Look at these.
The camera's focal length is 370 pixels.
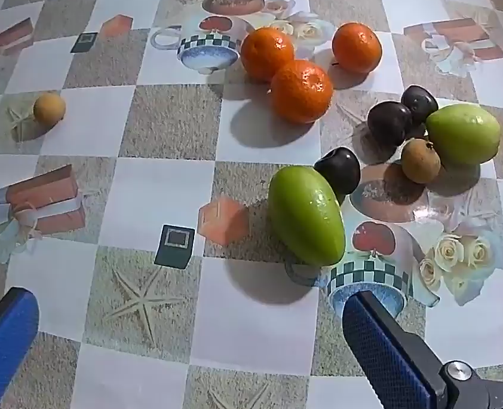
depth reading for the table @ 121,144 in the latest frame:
23.6 cm.
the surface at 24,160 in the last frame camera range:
23.5 cm.
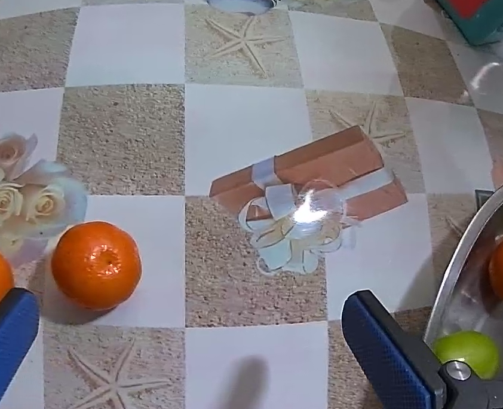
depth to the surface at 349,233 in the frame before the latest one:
21.0 cm.
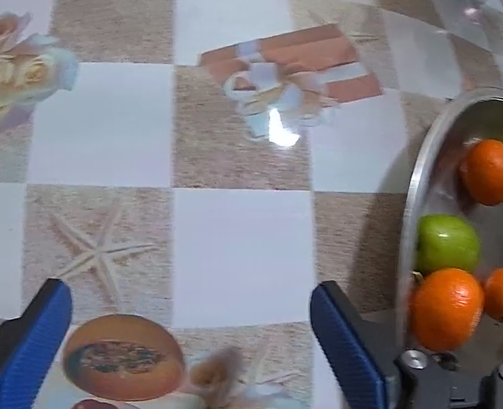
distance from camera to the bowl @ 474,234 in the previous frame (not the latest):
15.7 cm.
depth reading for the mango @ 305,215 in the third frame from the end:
18.2 cm.
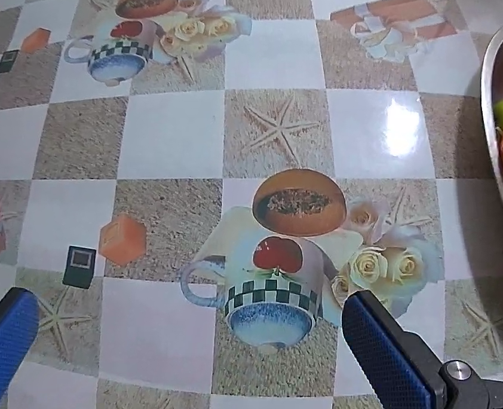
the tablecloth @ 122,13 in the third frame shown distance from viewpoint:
16.3 cm.
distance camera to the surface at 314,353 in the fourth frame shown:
18.6 cm.
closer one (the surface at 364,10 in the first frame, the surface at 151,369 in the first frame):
The surface at 151,369 in the first frame.
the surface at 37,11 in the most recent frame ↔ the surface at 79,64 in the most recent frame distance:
10.0 cm.
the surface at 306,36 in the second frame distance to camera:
20.9 cm.
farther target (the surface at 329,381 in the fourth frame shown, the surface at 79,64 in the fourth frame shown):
The surface at 79,64 in the fourth frame shown.
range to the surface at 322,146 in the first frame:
23.1 cm.
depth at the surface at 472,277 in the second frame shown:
18.6 cm.
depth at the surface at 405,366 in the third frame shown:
7.4 cm.
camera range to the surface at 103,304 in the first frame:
19.8 cm.
